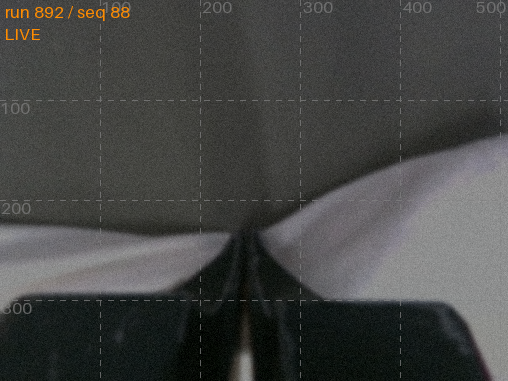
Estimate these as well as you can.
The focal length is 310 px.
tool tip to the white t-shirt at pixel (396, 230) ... 6.9 cm.
